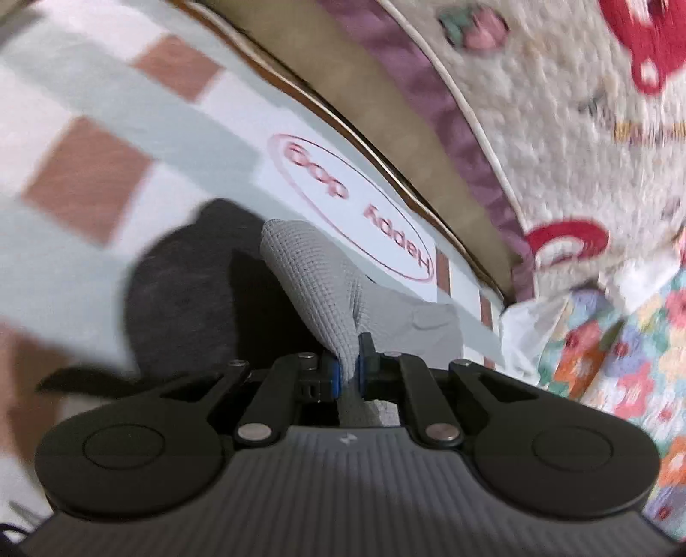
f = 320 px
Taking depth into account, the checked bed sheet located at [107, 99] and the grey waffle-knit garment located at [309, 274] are 20.4 cm apart.
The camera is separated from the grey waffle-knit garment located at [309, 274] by 15.9 cm.
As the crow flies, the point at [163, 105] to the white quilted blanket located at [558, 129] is 44.4 cm.
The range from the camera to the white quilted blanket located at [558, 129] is 32.2 cm.
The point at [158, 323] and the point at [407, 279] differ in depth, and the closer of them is the point at [158, 323].
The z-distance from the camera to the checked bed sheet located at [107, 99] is 16.2 cm.
